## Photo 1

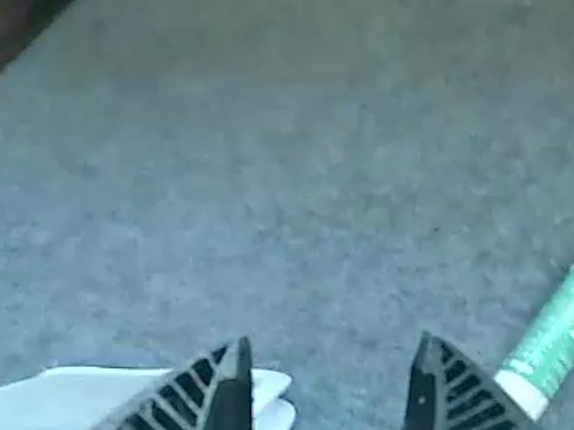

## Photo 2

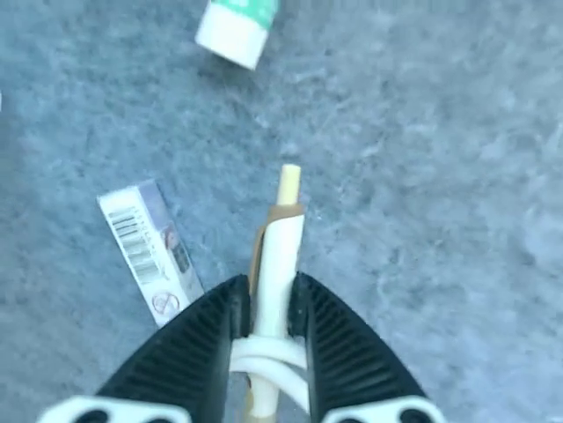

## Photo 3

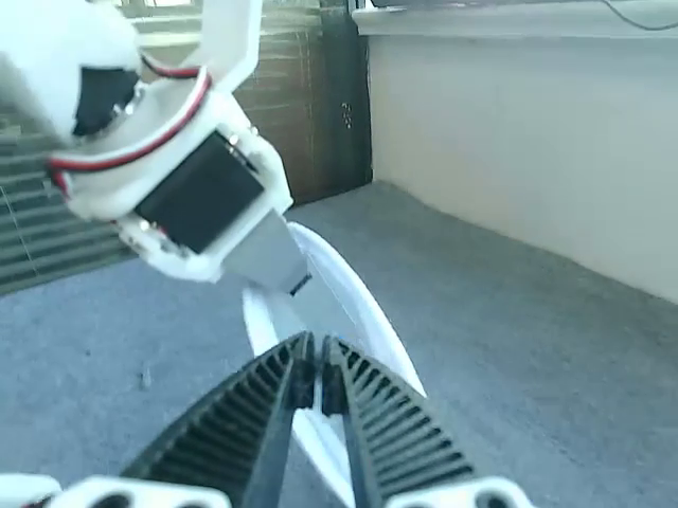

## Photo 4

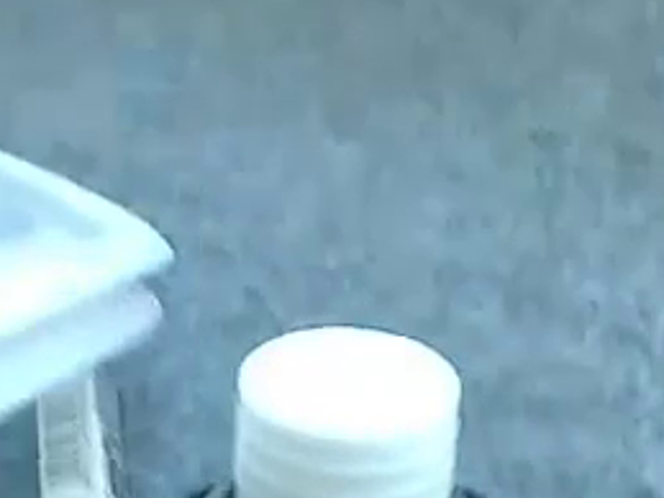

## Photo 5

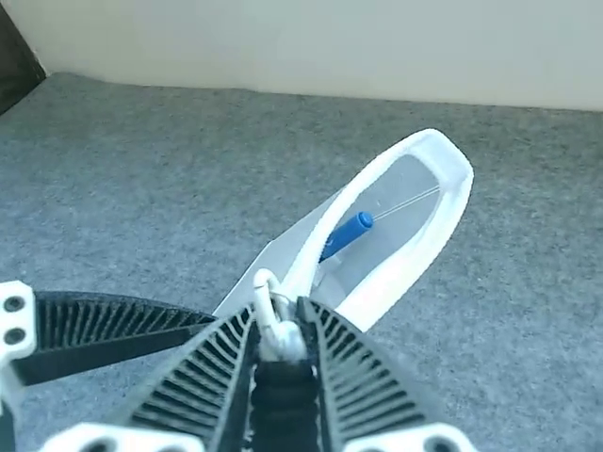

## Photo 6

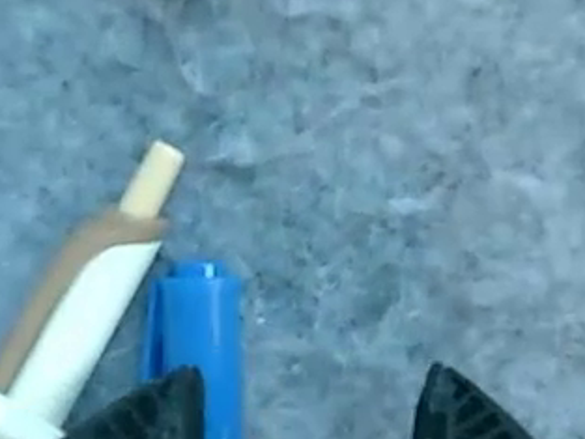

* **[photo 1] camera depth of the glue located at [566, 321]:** 25.5 centimetres.
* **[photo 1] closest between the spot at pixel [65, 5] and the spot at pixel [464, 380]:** The spot at pixel [464, 380].
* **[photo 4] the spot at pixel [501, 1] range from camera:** 34.9 centimetres.
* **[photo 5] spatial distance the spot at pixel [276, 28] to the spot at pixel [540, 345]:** 42.1 centimetres.
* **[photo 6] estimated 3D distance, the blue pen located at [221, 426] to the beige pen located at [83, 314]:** 2.7 centimetres.
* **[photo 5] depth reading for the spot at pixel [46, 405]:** 30.2 centimetres.
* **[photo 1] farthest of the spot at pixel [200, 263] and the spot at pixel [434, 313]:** The spot at pixel [200, 263].
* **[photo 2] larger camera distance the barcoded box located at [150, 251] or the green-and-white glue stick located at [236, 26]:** The barcoded box.
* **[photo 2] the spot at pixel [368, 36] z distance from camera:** 13.0 centimetres.
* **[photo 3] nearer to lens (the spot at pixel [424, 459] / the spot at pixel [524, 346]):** The spot at pixel [424, 459].
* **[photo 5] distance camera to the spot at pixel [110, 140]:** 51.3 centimetres.
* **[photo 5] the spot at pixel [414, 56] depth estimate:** 47.0 centimetres.
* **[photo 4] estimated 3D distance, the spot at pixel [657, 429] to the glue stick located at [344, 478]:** 17.2 centimetres.
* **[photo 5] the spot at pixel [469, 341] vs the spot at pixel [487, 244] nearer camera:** The spot at pixel [469, 341].
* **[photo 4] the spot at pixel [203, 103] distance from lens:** 35.6 centimetres.
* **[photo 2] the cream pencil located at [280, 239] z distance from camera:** 12.3 centimetres.
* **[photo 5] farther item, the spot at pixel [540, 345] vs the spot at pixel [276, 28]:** The spot at pixel [276, 28].
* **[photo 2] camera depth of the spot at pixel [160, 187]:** 15.0 centimetres.
